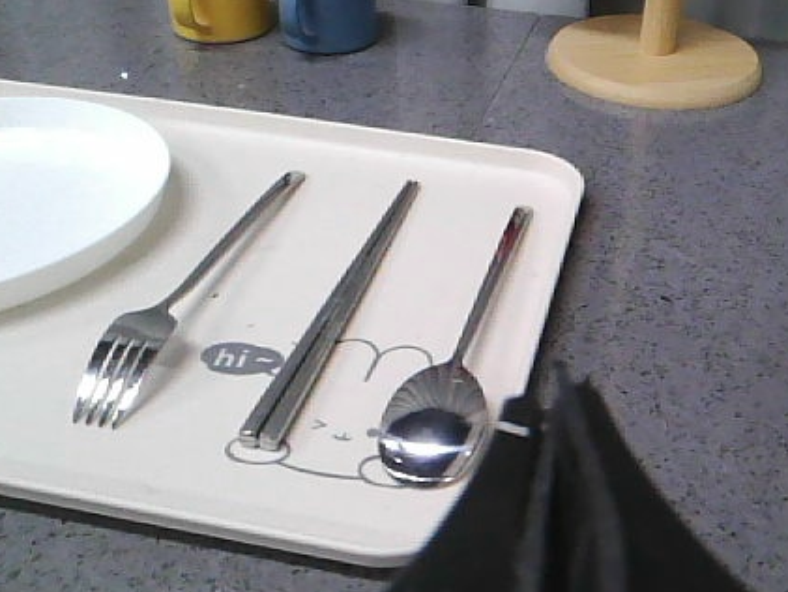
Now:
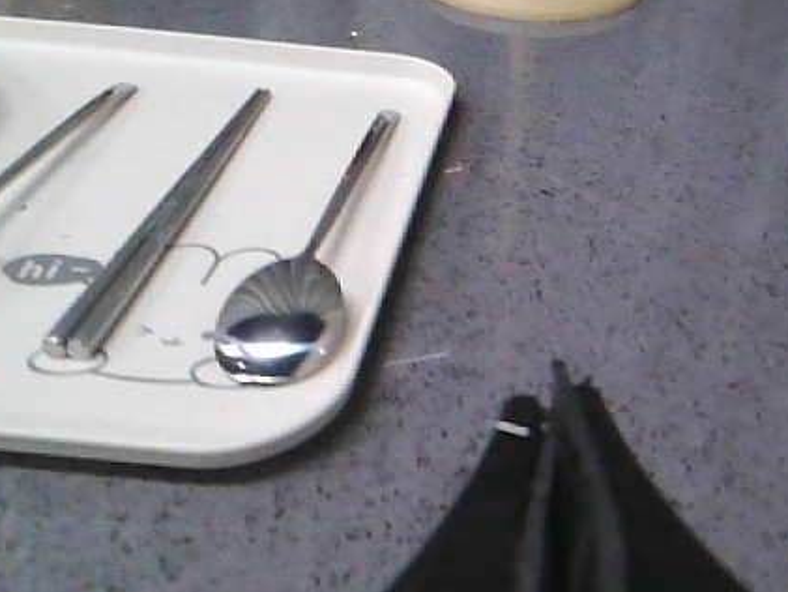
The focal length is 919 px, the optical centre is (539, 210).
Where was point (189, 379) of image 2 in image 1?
[358, 476]
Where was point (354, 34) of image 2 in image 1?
[491, 121]
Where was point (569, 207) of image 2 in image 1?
[687, 315]
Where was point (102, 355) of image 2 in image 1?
[285, 446]
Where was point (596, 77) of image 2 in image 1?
[715, 174]
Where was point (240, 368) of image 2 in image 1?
[400, 467]
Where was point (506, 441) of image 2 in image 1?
on the gripper
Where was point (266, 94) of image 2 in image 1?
[416, 186]
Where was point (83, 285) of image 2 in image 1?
[267, 376]
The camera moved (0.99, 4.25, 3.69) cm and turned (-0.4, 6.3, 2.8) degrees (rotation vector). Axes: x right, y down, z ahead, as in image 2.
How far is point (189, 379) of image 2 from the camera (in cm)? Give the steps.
Same point in image 1: (358, 476)
Lens distortion: small
Without the rotation = (358, 476) rotated by (0.4, -6.3, -2.8) degrees = (264, 488)
Shift in y = 488 − 379 = 109 px
Pixels from centre = 488 − 210 = 278 px
Depth = (focal length × move down − pixels from centre × move ahead) ÷ shift = (919 × 4.25 − 278 × 3.69) ÷ 109 = (3905.75 − 1025.82) ÷ 109 = 2879.93 ÷ 109 = 26.4 cm
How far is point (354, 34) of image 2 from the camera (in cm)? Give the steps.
Same point in image 1: (491, 121)
Lens distortion: small
Without the rotation = (491, 121) rotated by (0.4, -6.3, -2.8) degrees = (384, 118)
Shift in y = 118 − 34 = 84 px
Pixels from centre = 118 − 210 = -92 px
Depth = (focal length × move down − pixels from centre × move ahead) ÷ shift = (919 × 4.25 − (-92) × 3.69) ÷ 84 = (3905.75 − (-339.48)) ÷ 84 = 4245.23 ÷ 84 = 50.5 cm
